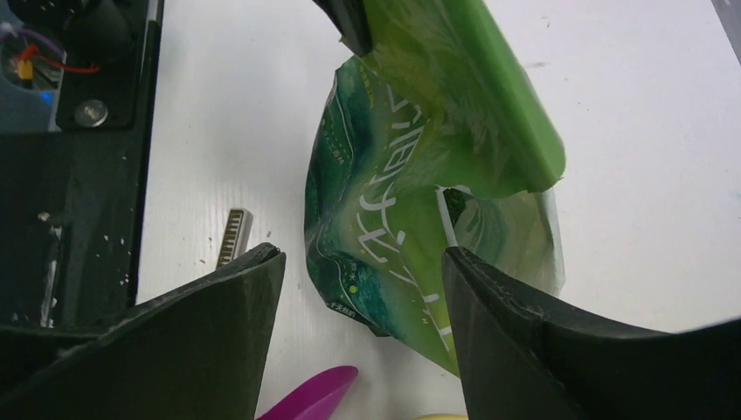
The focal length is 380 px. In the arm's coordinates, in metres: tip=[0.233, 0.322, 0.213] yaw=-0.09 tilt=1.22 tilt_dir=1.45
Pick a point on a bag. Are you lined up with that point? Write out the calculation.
Bag: pixel (410, 236)
Spot straight below the gripper: (350, 286)
Error right in the picture ≈ 0.021 m
Error up in the picture ≈ 0.010 m
Picture right, in the arm's axes = (cos(yaw), sin(yaw)) = (cos(-0.09), sin(-0.09)) = (0.996, -0.090)
Picture up, in the arm's axes = (-sin(yaw), cos(yaw)) = (0.090, 0.996)
Move = error right × picture right + error up × picture up = 0.021 × (0.996, -0.090) + 0.010 × (0.090, 0.996) = (0.022, 0.008) m
Goal = tip + move = (0.233, 0.322) + (0.022, 0.008) = (0.255, 0.330) m
Distance to move = √(0.022² + 0.008²) = 0.023 m
Lined up (within 0.02 m)? 0.023 ≥ 0.02, so no
